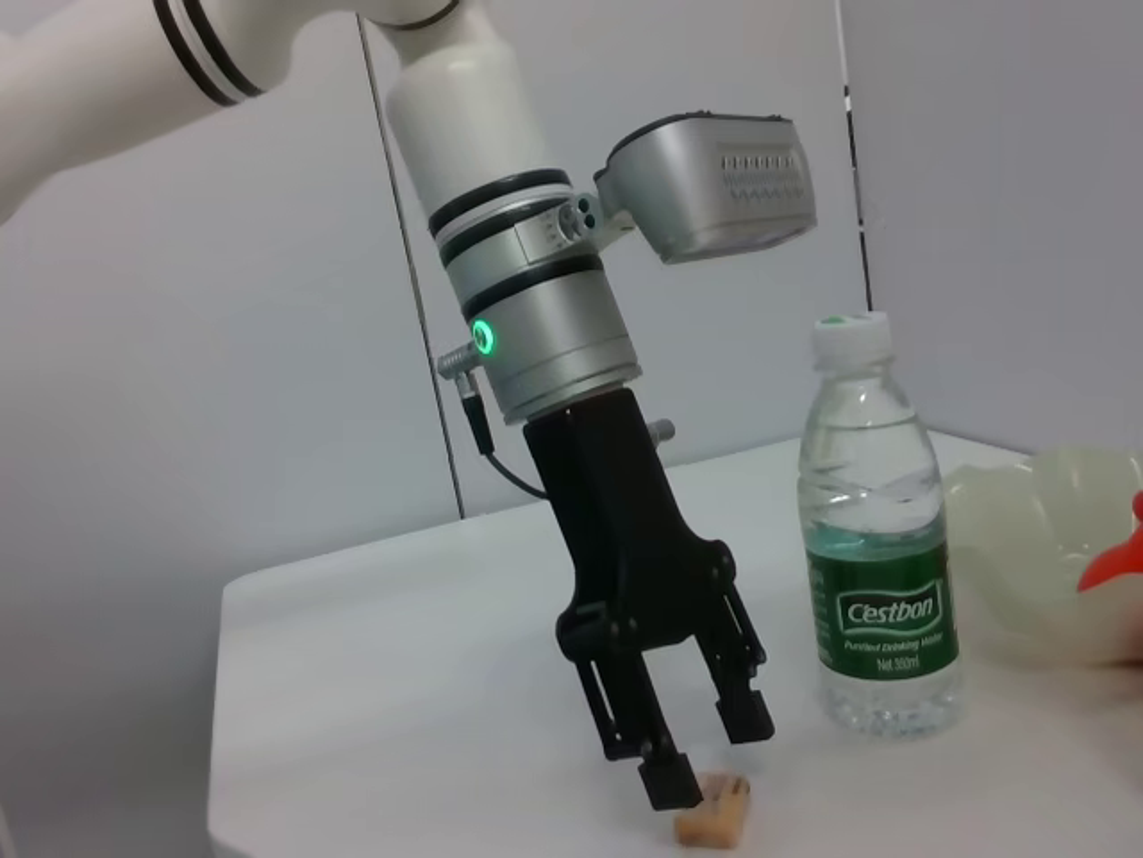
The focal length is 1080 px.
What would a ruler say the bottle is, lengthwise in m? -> about 0.179 m
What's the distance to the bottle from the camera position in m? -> about 0.446 m
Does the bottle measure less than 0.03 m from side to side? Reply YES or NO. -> NO
